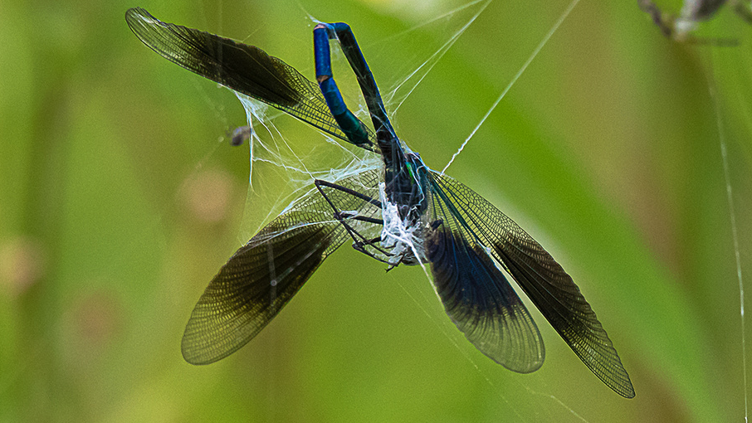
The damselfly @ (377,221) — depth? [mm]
Depth: 109mm.
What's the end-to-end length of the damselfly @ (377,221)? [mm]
It's 58mm long.
